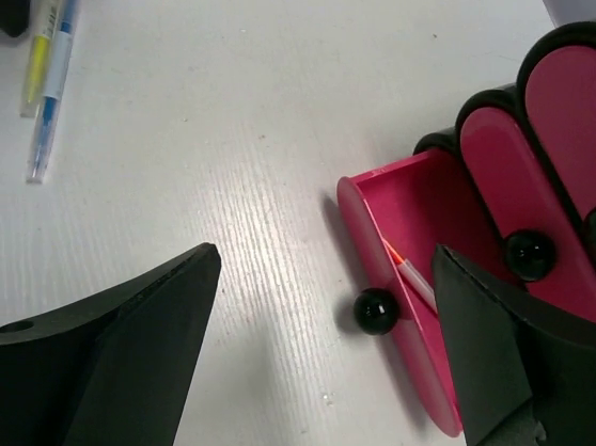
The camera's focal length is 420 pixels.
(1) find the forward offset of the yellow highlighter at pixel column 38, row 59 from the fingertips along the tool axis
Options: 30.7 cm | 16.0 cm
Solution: 16.0 cm
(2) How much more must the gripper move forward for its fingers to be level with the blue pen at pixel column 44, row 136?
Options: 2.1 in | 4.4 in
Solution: 4.4 in
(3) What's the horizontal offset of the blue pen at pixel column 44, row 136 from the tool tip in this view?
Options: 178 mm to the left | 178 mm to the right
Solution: 178 mm to the left
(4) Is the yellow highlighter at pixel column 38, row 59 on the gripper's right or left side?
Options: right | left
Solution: left
